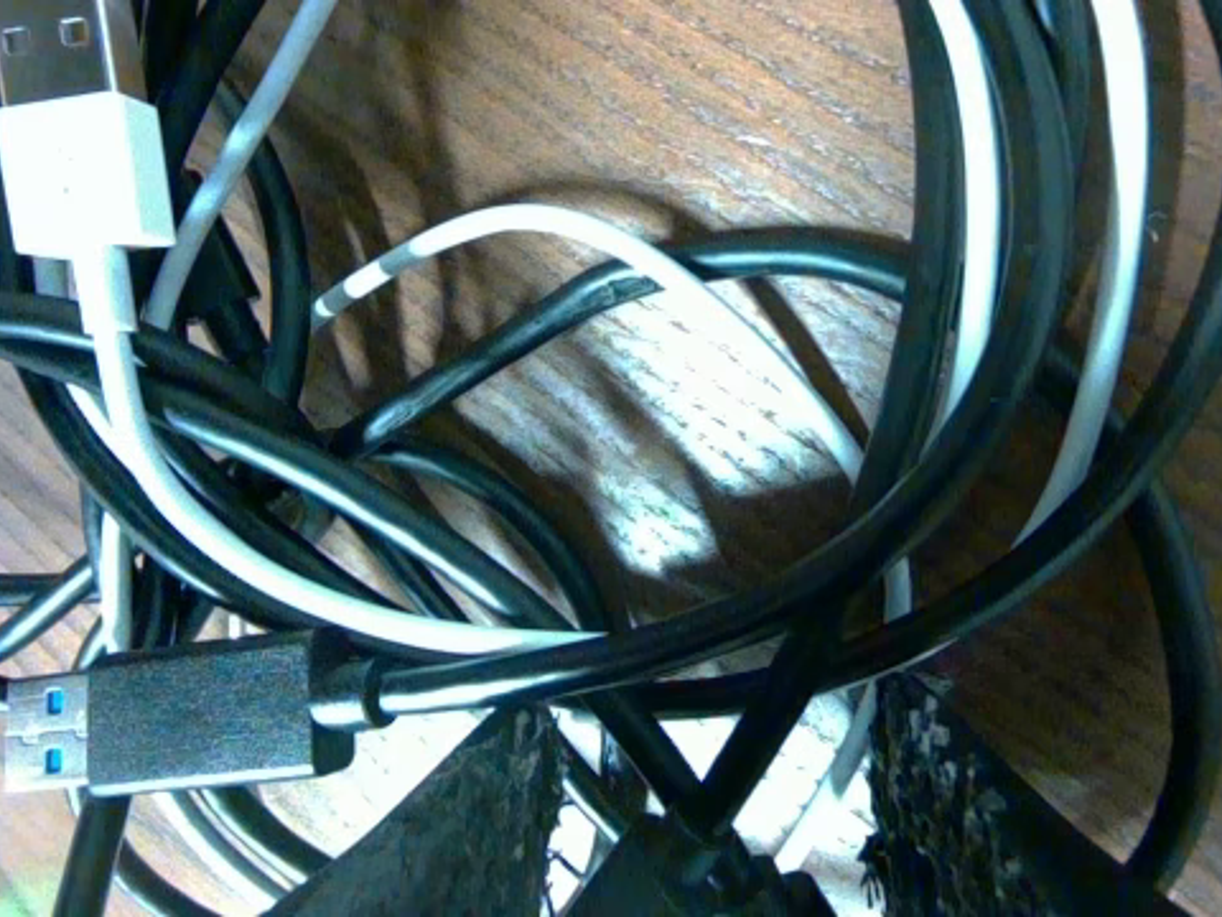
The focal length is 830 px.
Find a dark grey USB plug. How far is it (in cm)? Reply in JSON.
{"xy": [182, 717], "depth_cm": 9.0}
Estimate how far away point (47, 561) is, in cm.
15.3
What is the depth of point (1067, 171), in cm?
7.6
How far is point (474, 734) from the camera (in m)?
0.085
